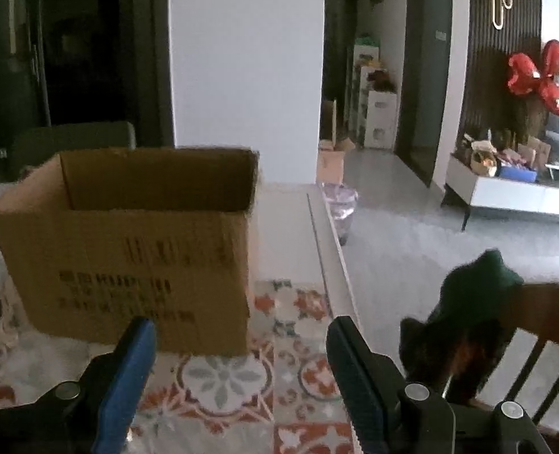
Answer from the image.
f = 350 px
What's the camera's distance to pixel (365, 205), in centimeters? Depth: 230.3 centimeters.
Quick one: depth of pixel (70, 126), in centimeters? I'd say 69.0 centimeters.
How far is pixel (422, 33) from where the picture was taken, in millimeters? It's roughly 2712 millimeters from the lens.
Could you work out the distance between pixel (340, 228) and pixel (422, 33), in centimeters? It comes to 227.1 centimeters.
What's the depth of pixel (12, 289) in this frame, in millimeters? It's roughly 350 millimeters from the lens.
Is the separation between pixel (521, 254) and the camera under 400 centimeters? Yes.
